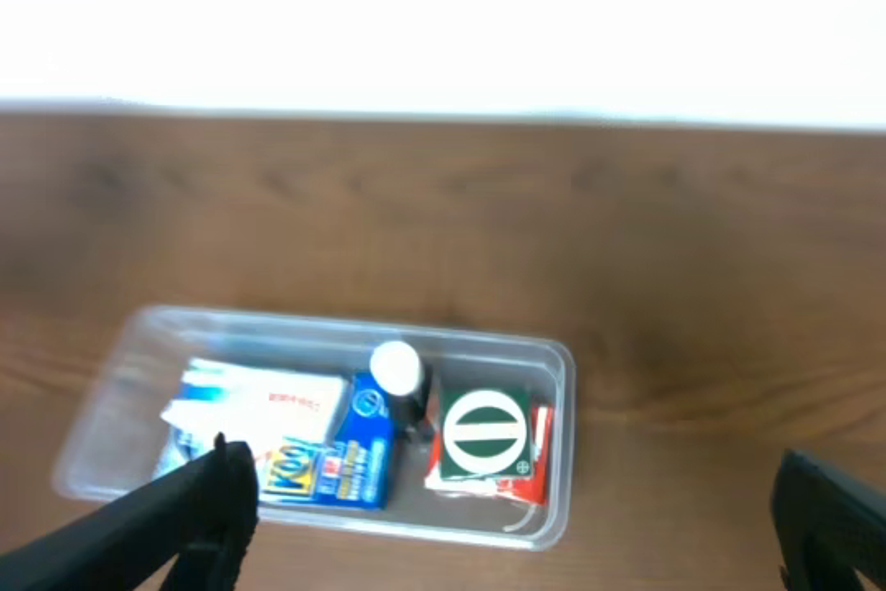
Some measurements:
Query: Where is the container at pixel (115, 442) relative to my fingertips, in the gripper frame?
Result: left: 28.5 cm, down: 18.1 cm and forward: 22.3 cm
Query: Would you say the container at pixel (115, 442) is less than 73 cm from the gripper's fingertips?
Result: yep
